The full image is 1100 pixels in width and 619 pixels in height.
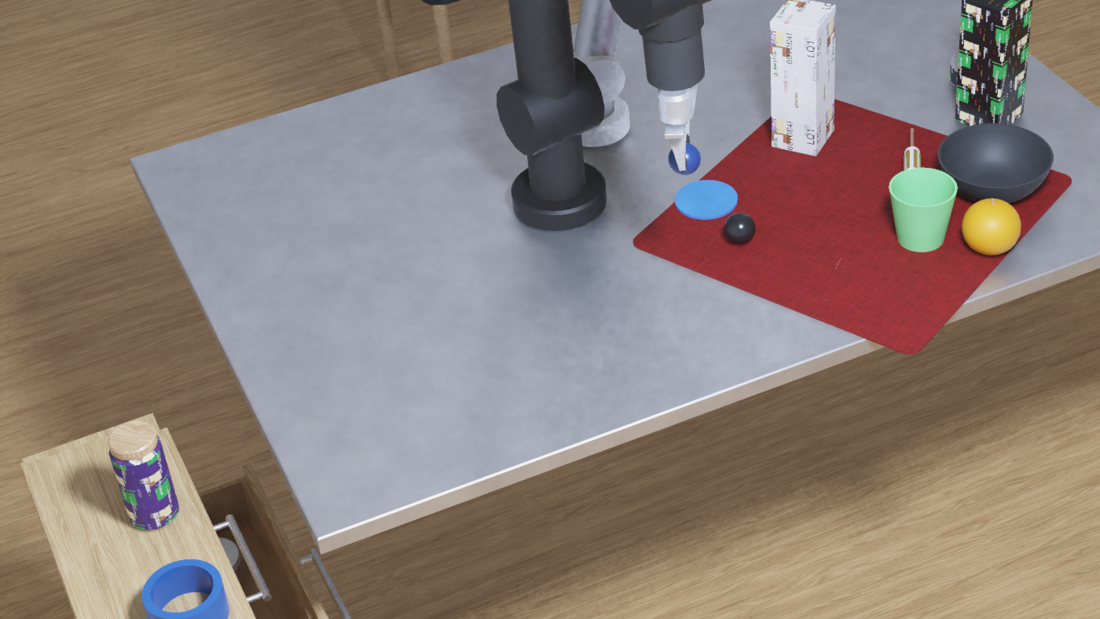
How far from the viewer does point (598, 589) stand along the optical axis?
10.335 ft

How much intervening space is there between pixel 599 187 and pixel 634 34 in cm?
46.0

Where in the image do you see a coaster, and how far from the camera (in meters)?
[705, 199], 2.723 meters

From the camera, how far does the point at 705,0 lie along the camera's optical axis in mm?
2243

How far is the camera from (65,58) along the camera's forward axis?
180.44 inches

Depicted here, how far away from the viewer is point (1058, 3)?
14.462 ft

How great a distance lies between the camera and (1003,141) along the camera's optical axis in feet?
8.920

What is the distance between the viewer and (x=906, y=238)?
102.06 inches

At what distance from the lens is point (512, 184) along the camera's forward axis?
2.744 metres

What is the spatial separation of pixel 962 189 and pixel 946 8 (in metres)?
0.543

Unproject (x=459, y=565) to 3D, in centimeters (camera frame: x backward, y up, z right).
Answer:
(-321.7, -42.2, -15.0)

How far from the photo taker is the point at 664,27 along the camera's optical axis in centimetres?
223.9

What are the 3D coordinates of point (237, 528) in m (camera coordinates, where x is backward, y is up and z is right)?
(-2.572, -0.288, -0.412)

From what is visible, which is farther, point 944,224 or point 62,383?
point 62,383

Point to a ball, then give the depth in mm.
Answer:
[739, 228], 2616 mm

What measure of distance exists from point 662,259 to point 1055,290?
4.171ft

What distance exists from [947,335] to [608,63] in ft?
3.569

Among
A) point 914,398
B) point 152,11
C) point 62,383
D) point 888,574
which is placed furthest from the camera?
point 152,11

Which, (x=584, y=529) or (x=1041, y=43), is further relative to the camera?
(x=1041, y=43)
